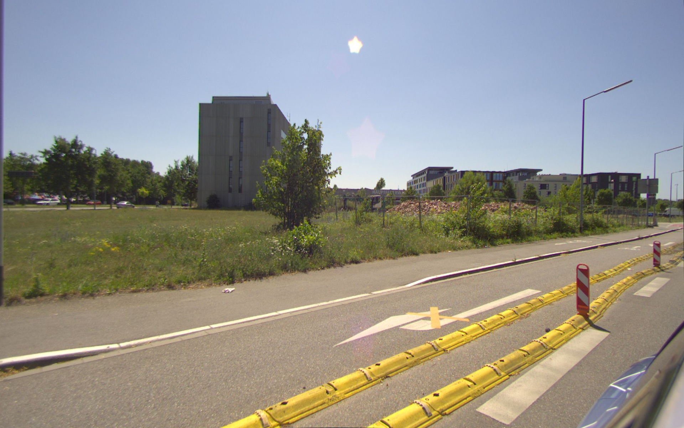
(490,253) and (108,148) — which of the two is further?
(108,148)

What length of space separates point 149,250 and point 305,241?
165 inches

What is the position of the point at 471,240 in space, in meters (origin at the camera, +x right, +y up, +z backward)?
(5.10, -1.13, -13.47)

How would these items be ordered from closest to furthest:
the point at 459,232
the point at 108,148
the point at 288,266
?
the point at 288,266 < the point at 459,232 < the point at 108,148

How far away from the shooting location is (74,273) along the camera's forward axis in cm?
643

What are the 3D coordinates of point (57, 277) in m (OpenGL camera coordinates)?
(-4.74, -1.10, -5.97)

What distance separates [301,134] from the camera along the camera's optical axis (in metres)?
16.9

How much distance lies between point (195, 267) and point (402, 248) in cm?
603

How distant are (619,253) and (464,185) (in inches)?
2362

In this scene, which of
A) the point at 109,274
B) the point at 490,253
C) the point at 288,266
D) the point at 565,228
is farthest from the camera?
the point at 565,228

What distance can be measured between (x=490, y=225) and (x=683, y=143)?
4058cm

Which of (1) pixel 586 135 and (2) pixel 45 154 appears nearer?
(1) pixel 586 135

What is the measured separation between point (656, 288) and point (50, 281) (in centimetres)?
1112

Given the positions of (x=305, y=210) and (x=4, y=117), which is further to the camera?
(x=305, y=210)

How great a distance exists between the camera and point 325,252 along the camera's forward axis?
9.15 m

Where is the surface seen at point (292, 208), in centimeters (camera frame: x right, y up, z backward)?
(-210, 5, -1649)

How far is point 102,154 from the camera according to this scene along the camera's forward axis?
59297 millimetres

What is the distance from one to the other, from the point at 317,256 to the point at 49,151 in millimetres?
59042

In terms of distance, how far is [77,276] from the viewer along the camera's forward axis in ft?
19.0

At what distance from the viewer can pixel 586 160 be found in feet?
72.6

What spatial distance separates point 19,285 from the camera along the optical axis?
5.60 metres

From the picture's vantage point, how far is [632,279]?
24.7 feet

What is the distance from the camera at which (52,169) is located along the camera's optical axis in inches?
2010
